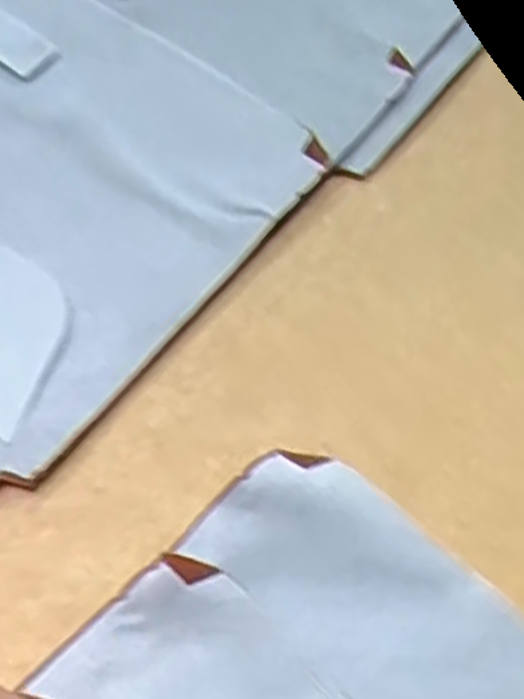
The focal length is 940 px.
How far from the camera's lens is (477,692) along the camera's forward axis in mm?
248

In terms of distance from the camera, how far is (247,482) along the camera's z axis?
0.271 m

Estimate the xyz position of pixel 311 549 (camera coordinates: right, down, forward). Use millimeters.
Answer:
(14, 57, 264)

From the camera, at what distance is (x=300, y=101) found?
35.7cm

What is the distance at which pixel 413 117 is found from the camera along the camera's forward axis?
0.359 meters

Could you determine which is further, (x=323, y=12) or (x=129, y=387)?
(x=323, y=12)

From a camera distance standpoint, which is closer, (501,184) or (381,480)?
(381,480)

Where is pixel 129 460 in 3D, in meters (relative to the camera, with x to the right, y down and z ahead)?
(-0.041, 0.034, 0.283)

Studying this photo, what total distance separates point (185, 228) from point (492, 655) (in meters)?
0.169

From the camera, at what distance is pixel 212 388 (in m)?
0.296

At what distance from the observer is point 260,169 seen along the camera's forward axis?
1.105 feet

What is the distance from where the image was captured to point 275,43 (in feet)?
1.224

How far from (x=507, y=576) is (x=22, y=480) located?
144 mm

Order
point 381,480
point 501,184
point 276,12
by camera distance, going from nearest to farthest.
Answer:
point 381,480 < point 501,184 < point 276,12

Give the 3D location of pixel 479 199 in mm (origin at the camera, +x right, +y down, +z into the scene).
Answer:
(77, -52, 341)

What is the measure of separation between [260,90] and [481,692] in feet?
0.747

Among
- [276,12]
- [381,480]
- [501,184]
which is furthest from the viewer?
[276,12]

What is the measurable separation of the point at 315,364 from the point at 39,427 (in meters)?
0.088

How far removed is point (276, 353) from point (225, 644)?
3.77 inches

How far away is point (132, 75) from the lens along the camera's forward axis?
0.362 metres

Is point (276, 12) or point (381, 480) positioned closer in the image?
point (381, 480)

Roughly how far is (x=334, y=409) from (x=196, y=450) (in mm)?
45

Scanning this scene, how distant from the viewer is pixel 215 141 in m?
0.346
